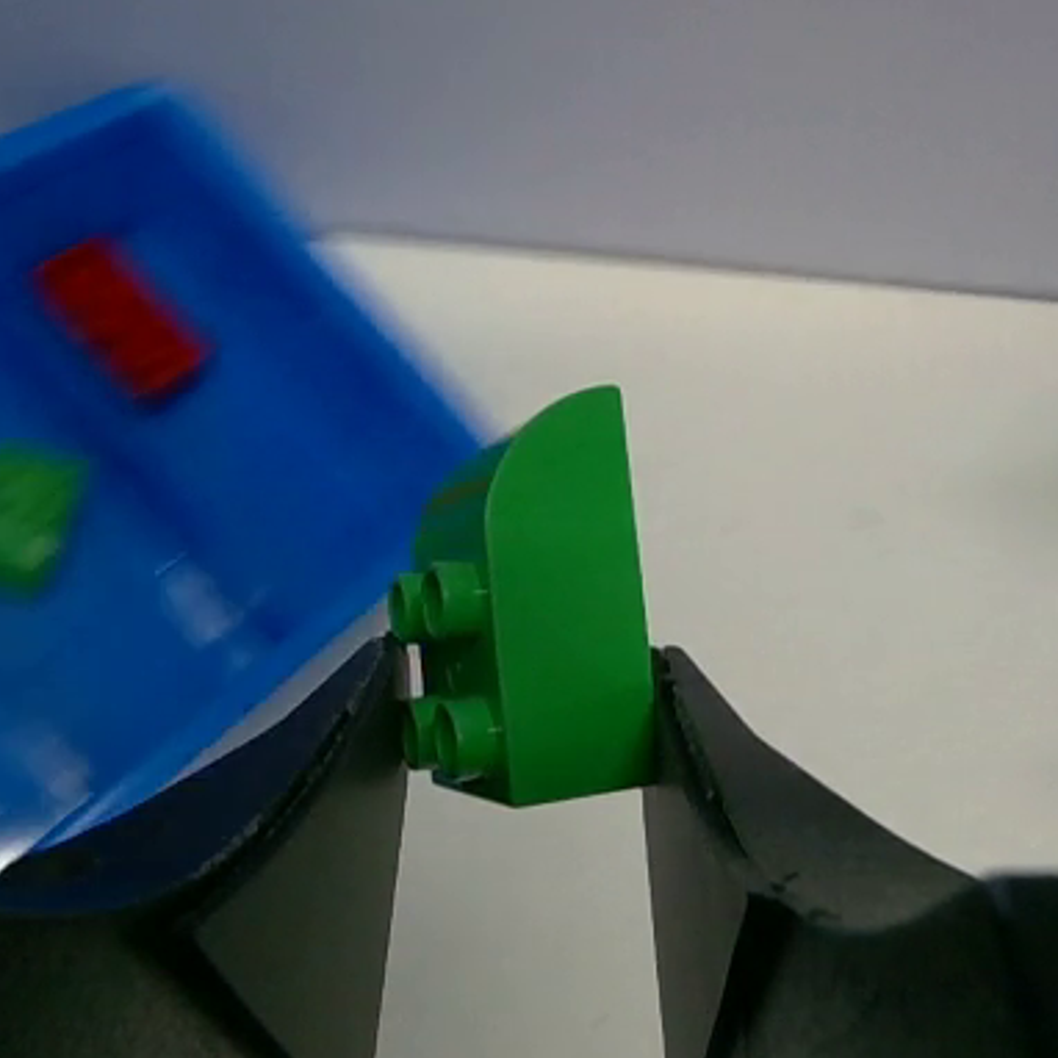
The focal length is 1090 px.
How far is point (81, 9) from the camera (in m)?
0.374
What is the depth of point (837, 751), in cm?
49.7
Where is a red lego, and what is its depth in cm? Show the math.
Position in the image: (98, 303)
Opposite edges: (57, 254), (180, 385)
Size in the image = sqrt((180 - 57)^2 + (385 - 254)^2) = 180 px
Physical size ≈ 6.7 cm
Depth = focal length * physical size / size in the image = 1090 * 6.7 / 180 = 40.6 cm
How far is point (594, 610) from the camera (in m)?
0.127
